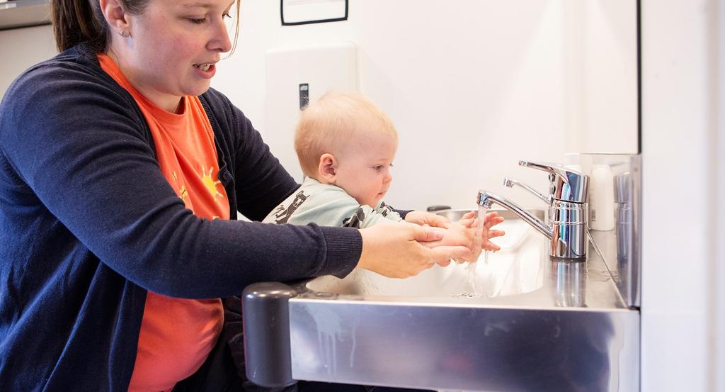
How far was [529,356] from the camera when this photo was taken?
1.97 feet

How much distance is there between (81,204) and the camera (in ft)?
2.34

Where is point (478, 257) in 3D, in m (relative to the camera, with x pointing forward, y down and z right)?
(1.08, 0.11, 0.20)

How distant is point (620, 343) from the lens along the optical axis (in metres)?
0.59

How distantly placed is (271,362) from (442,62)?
1.18m

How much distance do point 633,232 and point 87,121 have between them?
63 centimetres

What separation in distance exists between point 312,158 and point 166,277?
0.51 metres

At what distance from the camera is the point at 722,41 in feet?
1.29

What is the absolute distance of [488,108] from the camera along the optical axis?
64.1 inches

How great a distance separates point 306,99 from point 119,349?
3.41ft

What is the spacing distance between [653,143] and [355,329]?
13.2 inches

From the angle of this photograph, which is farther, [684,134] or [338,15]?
[338,15]

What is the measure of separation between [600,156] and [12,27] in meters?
1.99

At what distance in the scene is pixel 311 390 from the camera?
96 centimetres

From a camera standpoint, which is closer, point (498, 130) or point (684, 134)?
point (684, 134)

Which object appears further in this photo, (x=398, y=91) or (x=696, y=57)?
(x=398, y=91)

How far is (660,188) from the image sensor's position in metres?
0.51

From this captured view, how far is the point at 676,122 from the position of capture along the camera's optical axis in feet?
1.52

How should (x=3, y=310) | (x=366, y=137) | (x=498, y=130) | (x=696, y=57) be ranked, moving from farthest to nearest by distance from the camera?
(x=498, y=130), (x=366, y=137), (x=3, y=310), (x=696, y=57)

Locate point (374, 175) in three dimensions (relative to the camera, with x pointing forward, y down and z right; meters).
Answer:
(1.13, -0.04, 0.02)

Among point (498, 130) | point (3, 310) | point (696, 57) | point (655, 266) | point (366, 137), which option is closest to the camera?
point (696, 57)

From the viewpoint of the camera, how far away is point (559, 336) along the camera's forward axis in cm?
60

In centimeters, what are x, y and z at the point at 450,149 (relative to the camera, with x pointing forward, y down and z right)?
(167, -12, 24)
